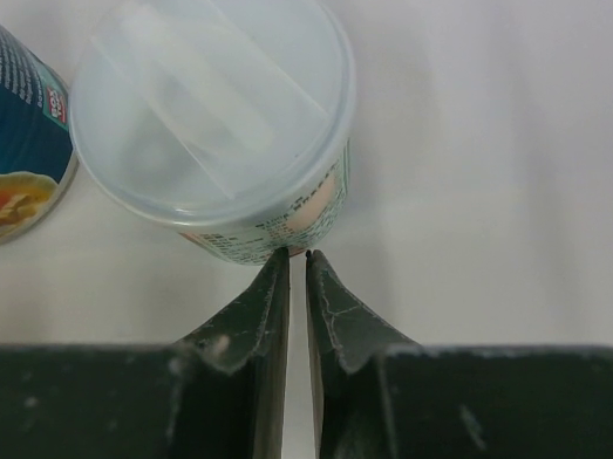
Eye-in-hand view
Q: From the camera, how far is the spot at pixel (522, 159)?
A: 159 mm
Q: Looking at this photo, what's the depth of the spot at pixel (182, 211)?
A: 96 mm
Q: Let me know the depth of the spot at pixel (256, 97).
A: 99 mm
